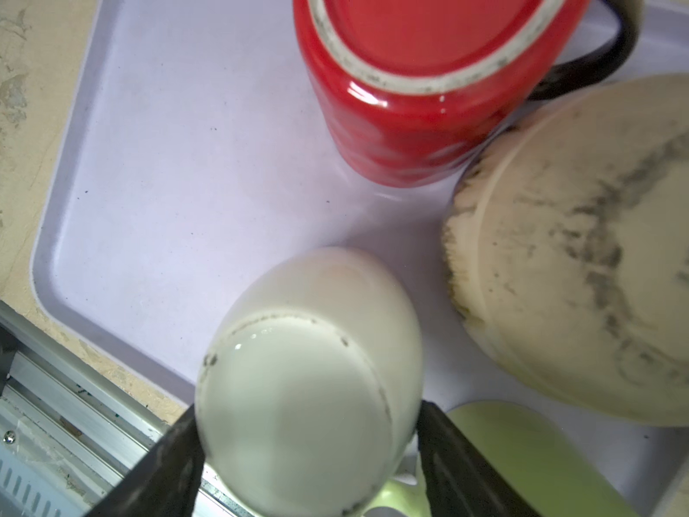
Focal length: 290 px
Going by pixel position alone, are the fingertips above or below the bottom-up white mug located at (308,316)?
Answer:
Below.
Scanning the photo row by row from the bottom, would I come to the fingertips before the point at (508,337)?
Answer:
Yes.
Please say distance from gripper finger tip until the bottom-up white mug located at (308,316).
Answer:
About 43 mm.
